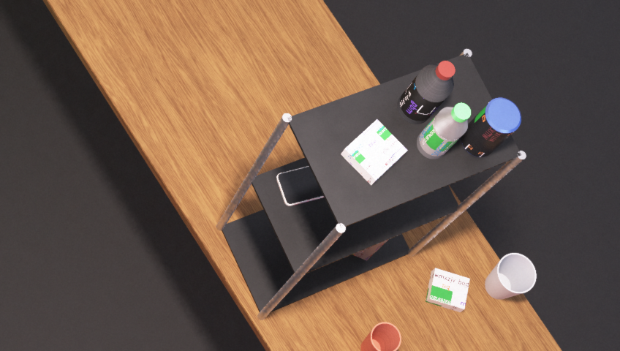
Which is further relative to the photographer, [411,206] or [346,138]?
[411,206]

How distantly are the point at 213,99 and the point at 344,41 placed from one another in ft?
1.182

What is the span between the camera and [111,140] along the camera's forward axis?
341.3 centimetres

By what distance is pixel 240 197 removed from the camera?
252.0 cm

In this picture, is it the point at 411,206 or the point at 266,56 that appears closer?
the point at 411,206

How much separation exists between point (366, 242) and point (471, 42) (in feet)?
4.981

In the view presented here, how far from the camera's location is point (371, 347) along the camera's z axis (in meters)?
2.620

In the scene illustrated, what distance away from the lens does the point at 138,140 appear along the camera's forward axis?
2741 mm

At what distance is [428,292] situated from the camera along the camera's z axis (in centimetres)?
277.7

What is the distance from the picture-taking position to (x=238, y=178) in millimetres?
2770

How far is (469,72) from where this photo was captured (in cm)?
229.1

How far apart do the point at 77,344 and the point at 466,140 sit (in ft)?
4.600

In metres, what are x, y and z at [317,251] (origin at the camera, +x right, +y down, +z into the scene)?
(0.014, 0.136, 2.228)

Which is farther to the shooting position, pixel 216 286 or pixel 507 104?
pixel 216 286

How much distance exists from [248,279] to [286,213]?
308 mm

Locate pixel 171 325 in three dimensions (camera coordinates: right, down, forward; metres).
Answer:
(-0.363, 0.393, 3.276)

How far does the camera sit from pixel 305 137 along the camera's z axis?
216.0 cm
